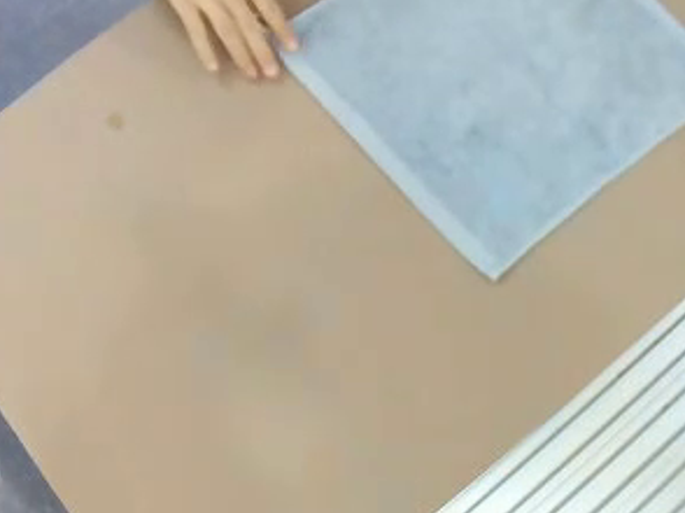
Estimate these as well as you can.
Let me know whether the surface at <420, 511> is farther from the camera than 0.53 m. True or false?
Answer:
true
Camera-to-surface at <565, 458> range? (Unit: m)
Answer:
about 0.846 m
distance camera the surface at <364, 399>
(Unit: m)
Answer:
about 0.742 m
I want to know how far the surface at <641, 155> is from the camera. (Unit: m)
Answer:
about 0.792 m
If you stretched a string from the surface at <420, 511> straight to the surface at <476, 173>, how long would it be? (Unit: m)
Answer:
about 0.319 m
